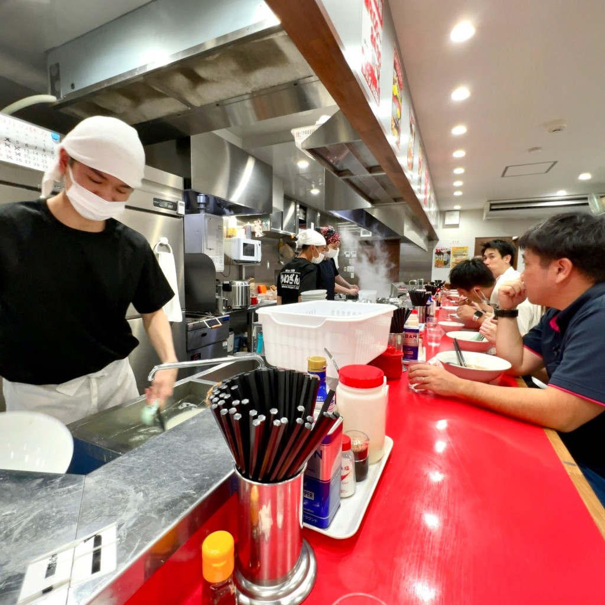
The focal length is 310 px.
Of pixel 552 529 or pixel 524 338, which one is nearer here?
pixel 552 529

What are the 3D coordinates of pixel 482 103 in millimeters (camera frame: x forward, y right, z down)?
(2852, 1687, -1858)

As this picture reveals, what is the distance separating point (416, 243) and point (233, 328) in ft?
14.1

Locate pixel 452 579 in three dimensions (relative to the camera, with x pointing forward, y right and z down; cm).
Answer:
(51, 25, 46)

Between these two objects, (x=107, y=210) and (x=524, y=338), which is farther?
(x=524, y=338)

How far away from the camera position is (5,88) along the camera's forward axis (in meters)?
2.48

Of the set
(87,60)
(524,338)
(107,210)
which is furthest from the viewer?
(87,60)

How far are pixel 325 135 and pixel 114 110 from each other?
1.73 metres

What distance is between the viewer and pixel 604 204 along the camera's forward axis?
5297 mm

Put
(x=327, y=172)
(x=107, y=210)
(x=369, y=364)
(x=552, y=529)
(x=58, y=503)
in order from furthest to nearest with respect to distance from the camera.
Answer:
(x=327, y=172), (x=369, y=364), (x=107, y=210), (x=552, y=529), (x=58, y=503)

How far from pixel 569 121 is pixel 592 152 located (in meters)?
1.36

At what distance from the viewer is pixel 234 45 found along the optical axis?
1592 millimetres

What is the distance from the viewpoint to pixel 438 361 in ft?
5.50

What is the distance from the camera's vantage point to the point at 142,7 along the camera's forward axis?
1864 mm

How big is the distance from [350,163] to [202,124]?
1.36 metres

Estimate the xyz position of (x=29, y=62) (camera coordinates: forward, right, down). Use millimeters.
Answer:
(2365, -2119, -1857)

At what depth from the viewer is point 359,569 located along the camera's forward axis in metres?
0.52

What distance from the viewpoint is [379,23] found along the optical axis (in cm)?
156

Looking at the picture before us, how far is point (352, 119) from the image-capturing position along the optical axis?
1.50 meters

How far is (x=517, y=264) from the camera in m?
8.02

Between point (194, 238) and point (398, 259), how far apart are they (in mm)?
5974

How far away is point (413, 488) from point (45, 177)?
1713mm

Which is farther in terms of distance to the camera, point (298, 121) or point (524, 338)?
point (298, 121)
